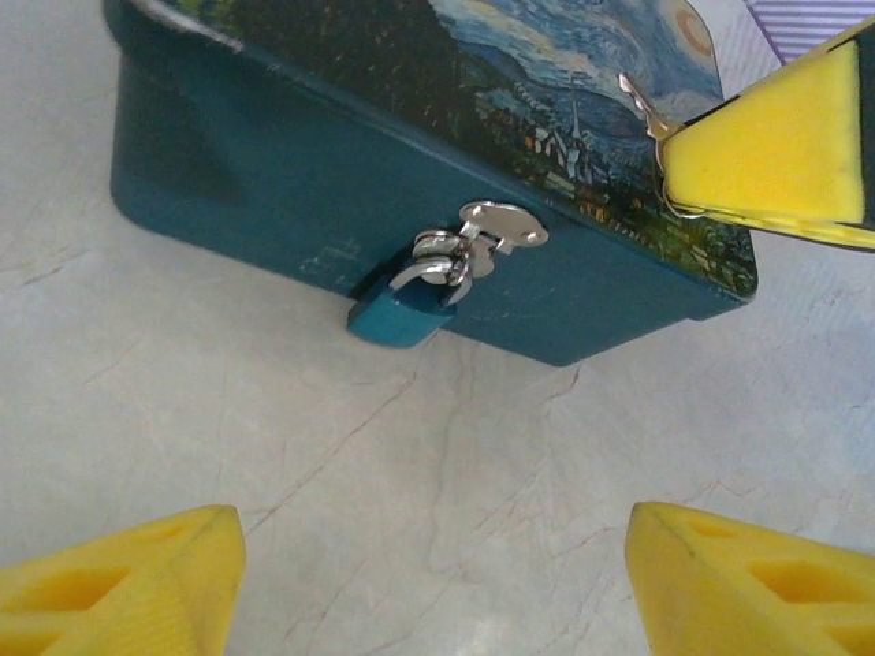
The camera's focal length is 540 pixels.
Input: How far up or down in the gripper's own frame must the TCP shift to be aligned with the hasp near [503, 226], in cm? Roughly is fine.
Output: 4cm up.
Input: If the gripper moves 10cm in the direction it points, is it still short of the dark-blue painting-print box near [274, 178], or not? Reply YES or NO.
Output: NO.
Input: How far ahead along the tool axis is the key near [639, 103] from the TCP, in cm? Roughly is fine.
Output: 9cm.
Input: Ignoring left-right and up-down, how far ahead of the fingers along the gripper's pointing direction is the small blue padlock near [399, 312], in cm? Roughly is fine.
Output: 7cm.
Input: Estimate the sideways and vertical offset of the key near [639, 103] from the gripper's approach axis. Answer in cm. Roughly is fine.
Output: 6cm right, 6cm up.
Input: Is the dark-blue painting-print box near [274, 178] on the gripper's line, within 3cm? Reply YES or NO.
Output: NO.
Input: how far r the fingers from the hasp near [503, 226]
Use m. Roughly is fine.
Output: 0.07m.
